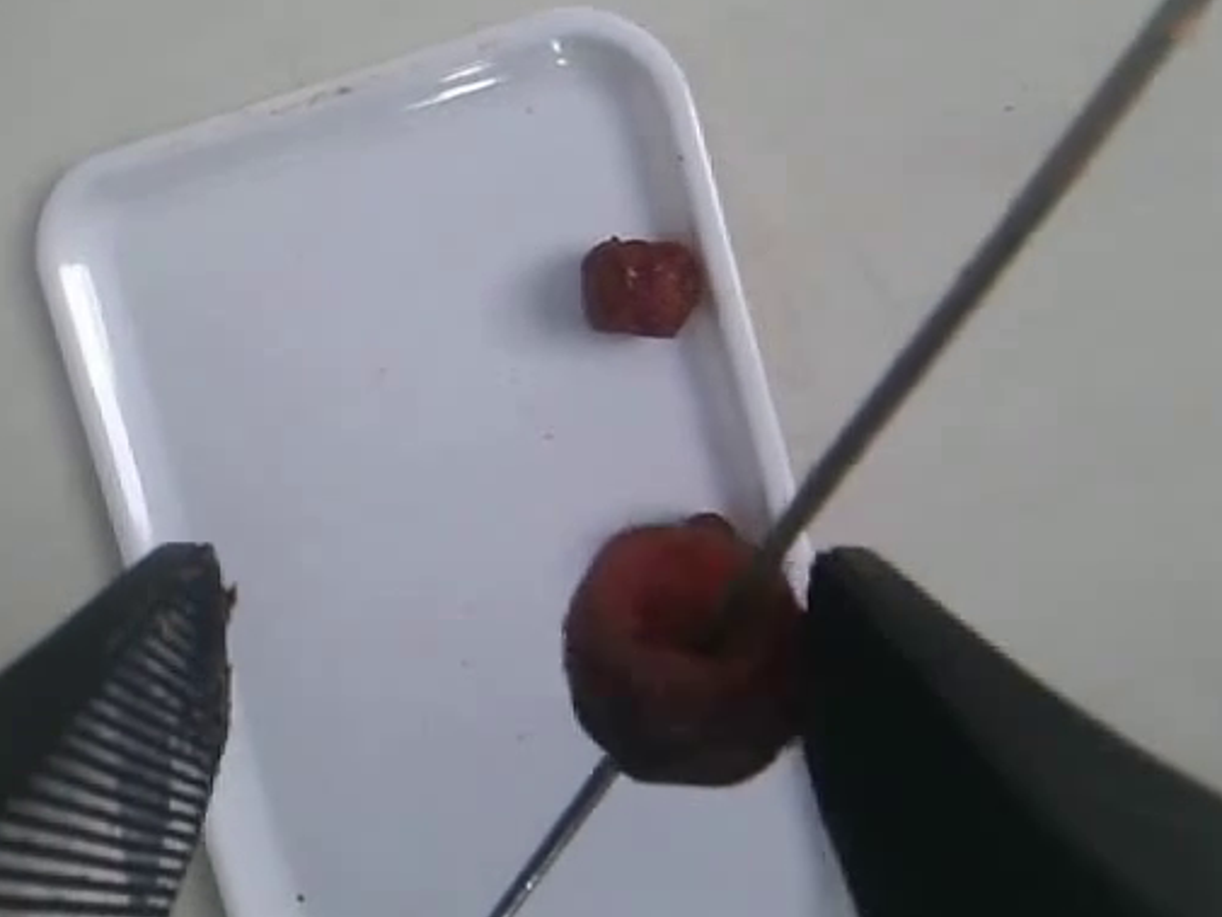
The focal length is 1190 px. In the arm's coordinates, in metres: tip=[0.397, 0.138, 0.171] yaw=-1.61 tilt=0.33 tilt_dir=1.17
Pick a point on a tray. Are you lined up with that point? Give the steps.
Tray: at (339, 373)
Going straight down, the gripper lands at: (727, 273)
Offset right in the picture: about -0.105 m
Offset up in the picture: about -0.038 m
Picture right, in the arm's axes = (cos(yaw), sin(yaw)) = (cos(-1.61), sin(-1.61)) = (-0.039, -0.999)
Picture up, in the arm's axes = (-sin(yaw), cos(yaw)) = (0.999, -0.039)
Move = offset right * picture right + offset up * picture up = -0.105 * (-0.039, -0.999) + (-0.038) * (0.999, -0.039) = (-0.034, 0.106) m
New position = tip + move = (0.397, 0.138) + (-0.034, 0.106) = (0.363, 0.244) m
Distance to move = sqrt((-0.034)^2 + 0.106^2) = 0.111 m
Lined up (within 0.02 m)? 0.111 >= 0.02, so no
